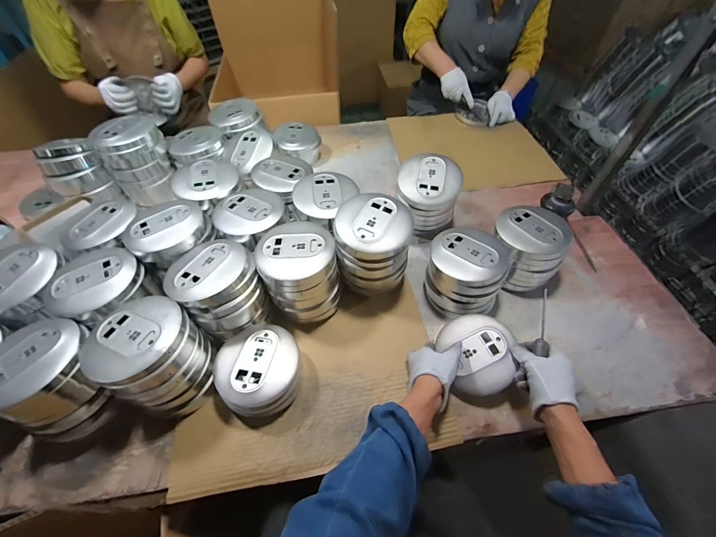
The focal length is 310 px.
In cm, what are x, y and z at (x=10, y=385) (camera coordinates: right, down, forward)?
(-45.9, 15.5, 41.3)

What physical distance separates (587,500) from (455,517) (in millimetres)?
204

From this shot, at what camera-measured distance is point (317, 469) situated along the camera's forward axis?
47.5 centimetres

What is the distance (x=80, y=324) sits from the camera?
1.586 feet

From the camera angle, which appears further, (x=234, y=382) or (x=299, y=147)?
(x=299, y=147)

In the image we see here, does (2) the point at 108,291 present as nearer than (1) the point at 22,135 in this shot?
Yes

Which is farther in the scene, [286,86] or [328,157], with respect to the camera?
[286,86]

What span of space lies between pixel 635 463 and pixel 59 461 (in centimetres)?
170.6

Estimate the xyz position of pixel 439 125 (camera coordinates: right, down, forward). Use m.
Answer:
(0.285, -0.495, 1.087)

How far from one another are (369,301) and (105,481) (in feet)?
1.662

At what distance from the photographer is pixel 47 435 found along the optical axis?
17.78 inches

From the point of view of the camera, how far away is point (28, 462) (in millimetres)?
484

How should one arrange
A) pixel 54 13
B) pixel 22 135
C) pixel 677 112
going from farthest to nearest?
pixel 22 135 > pixel 677 112 > pixel 54 13

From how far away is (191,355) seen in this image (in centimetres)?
48.1

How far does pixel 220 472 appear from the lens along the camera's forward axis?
47.5 centimetres

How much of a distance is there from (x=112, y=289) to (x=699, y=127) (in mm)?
1601

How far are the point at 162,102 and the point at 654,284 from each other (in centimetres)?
140.7

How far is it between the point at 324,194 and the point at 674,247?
3.886 feet

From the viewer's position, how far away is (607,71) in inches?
53.63

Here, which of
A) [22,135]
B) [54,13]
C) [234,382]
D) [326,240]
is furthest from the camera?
[22,135]

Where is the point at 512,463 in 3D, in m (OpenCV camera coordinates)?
(0.544, 0.684, 1.100)

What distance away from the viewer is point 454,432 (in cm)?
49.1

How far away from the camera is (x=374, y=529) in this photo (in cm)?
30.8
